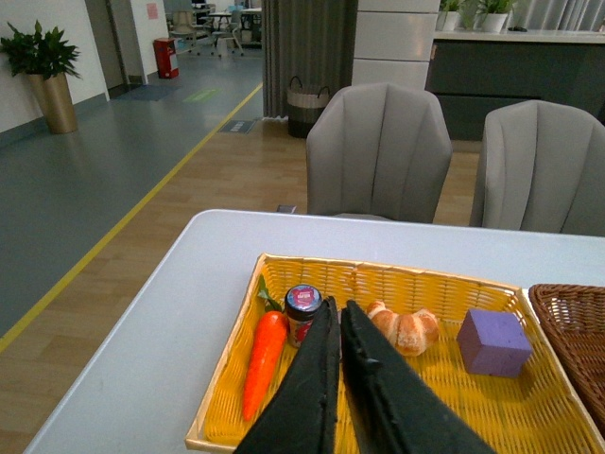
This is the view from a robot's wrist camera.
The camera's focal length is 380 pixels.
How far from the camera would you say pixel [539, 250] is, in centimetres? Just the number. 73.0
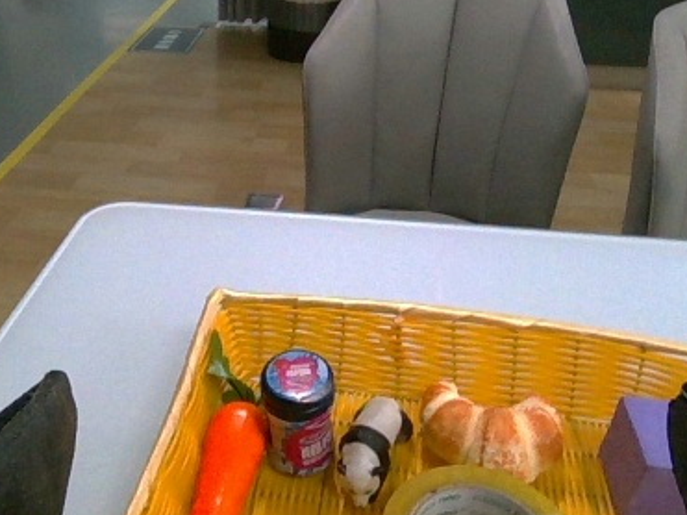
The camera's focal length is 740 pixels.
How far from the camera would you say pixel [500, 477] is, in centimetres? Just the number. 45.2
